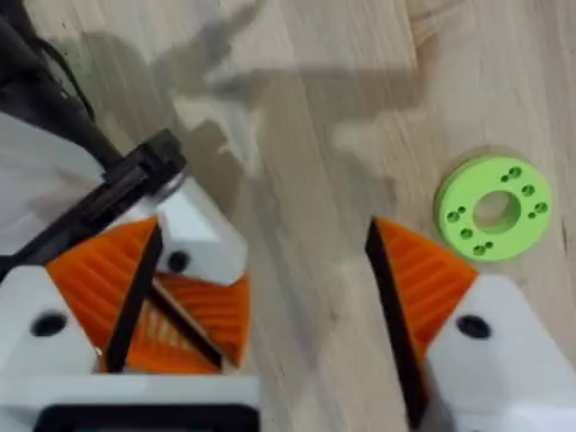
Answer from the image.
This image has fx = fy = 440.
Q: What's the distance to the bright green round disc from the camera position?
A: It's about 0.364 m away.
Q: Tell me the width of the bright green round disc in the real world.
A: It measures about 0.091 m.
